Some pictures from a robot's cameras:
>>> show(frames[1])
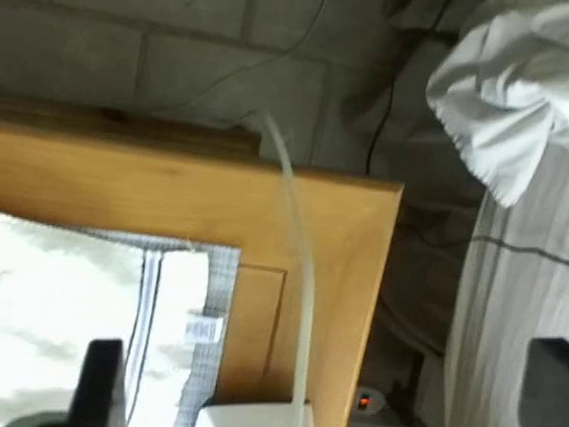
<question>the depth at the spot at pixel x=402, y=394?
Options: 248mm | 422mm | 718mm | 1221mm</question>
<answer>1221mm</answer>
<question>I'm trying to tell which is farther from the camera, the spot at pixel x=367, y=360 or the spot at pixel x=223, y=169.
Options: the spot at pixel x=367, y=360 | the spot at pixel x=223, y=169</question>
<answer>the spot at pixel x=367, y=360</answer>
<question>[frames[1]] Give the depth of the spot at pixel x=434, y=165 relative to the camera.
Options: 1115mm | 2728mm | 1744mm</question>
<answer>1115mm</answer>
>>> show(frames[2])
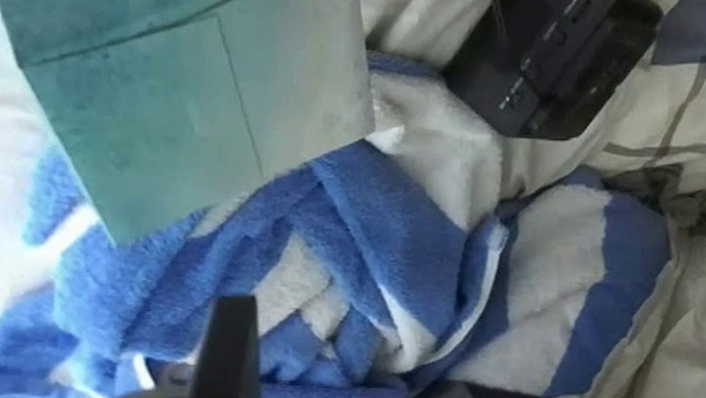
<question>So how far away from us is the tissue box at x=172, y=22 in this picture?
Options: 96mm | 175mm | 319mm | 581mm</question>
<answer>319mm</answer>
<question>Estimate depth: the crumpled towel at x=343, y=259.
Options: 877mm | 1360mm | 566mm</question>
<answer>566mm</answer>
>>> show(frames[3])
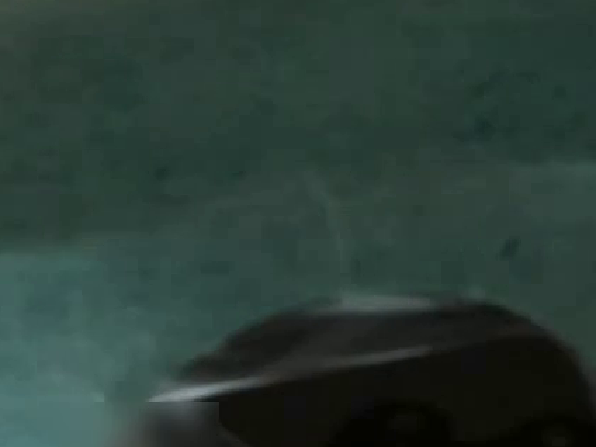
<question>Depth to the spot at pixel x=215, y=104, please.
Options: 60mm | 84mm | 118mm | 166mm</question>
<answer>118mm</answer>
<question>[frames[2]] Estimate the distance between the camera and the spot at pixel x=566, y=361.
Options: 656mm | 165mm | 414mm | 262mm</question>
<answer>656mm</answer>
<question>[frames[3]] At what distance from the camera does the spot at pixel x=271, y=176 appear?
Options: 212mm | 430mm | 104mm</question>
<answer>104mm</answer>
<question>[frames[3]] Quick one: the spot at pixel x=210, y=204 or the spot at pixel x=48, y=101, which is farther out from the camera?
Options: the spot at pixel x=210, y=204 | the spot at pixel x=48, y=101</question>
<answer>the spot at pixel x=48, y=101</answer>
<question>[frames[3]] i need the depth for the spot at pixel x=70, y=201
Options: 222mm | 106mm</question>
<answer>106mm</answer>
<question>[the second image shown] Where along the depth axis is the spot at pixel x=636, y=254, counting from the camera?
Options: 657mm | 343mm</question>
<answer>657mm</answer>
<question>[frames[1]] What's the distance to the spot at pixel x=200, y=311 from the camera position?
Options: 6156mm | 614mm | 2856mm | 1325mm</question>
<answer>614mm</answer>
